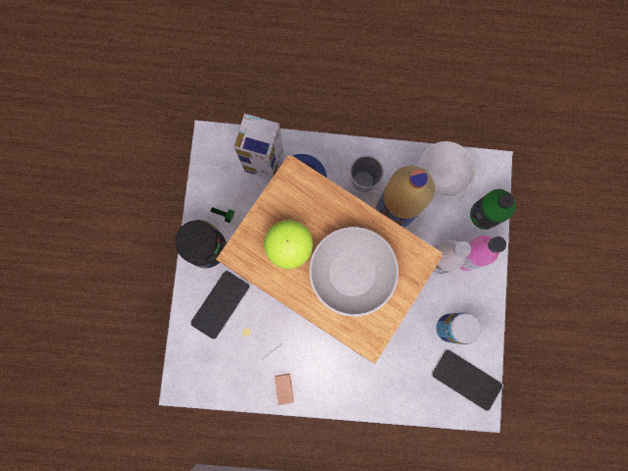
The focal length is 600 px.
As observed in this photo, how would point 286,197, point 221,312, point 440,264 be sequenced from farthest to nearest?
1. point 221,312
2. point 440,264
3. point 286,197

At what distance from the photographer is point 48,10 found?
6.871ft

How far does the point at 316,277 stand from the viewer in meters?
0.87

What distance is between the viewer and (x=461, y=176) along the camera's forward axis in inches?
53.23

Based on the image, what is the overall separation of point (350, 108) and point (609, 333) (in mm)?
1140

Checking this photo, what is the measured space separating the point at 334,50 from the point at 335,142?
0.83m

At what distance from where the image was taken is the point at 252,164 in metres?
1.27

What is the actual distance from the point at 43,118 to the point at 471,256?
60.47 inches

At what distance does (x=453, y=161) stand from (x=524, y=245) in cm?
75.7

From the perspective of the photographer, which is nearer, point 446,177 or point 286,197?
point 286,197

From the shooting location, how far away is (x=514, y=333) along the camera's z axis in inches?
76.33

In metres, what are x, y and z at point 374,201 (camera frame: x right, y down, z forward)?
(0.136, -0.076, 1.351)

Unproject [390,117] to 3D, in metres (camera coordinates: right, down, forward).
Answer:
(0.259, -0.403, 2.044)

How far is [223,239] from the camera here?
4.210 feet

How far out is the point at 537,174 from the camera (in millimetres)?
2017

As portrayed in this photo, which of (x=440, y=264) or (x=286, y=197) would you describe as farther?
(x=440, y=264)

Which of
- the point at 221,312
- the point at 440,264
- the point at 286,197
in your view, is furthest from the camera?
the point at 221,312

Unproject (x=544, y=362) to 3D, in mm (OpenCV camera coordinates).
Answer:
(747, 413, 1925)

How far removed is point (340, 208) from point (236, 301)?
1.583ft

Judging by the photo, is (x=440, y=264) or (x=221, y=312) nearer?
(x=440, y=264)

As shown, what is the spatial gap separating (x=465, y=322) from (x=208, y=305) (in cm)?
54.2

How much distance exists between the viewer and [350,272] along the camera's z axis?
35.24 inches

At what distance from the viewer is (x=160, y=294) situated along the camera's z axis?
6.412 ft
